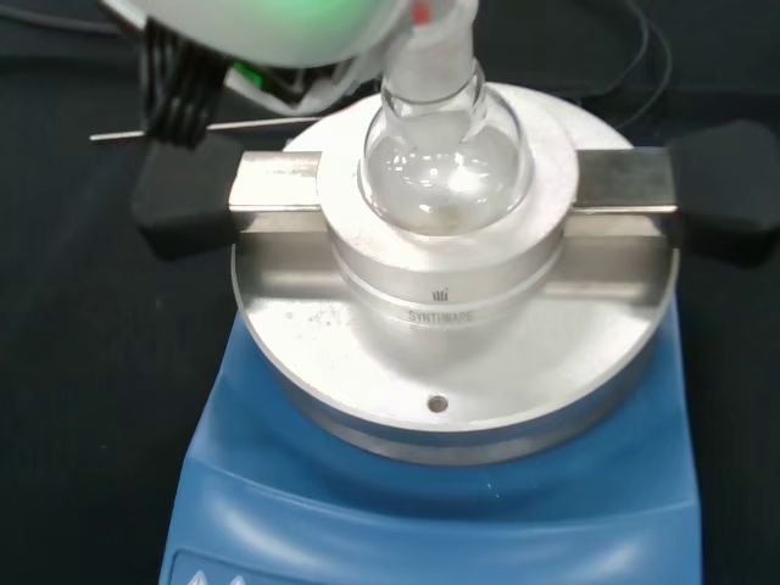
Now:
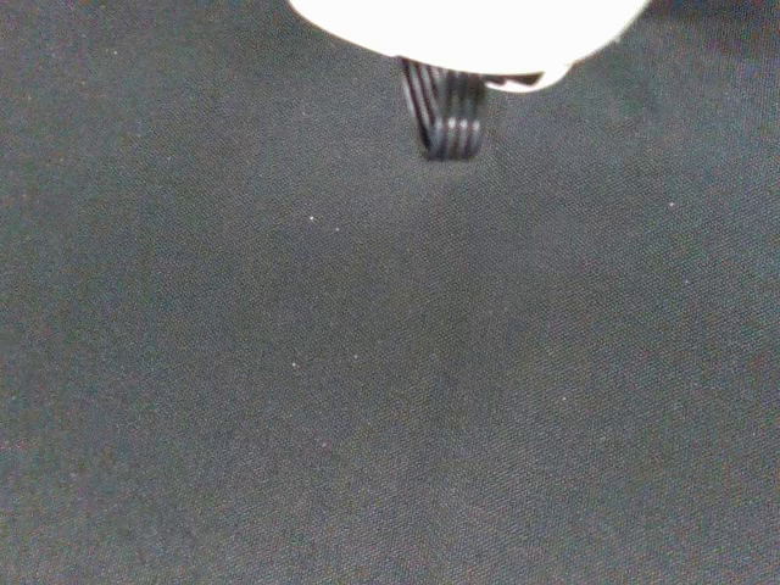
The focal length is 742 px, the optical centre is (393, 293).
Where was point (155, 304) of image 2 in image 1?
out of view
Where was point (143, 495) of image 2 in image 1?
out of view
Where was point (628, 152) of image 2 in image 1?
out of view
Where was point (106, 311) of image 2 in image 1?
out of view
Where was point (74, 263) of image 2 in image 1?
out of view
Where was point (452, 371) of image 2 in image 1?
out of view
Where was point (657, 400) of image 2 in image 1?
out of view
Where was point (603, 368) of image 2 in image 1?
out of view
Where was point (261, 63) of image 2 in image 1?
out of view
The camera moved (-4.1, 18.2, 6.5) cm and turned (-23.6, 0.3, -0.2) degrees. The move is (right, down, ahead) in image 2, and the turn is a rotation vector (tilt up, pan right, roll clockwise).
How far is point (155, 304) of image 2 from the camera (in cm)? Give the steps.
In image 1: out of view, so can't triangulate
Estimated depth ≈ 19.2 cm
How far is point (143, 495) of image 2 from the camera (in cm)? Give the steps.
In image 1: out of view, so can't triangulate
Estimated depth ≈ 18.3 cm
